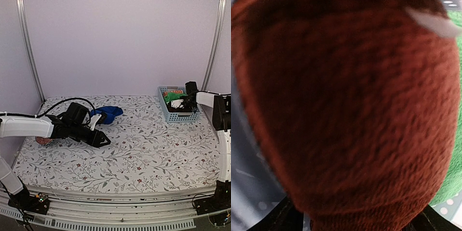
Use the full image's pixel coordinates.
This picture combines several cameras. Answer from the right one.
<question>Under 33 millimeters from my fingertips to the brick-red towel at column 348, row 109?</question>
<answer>No.</answer>
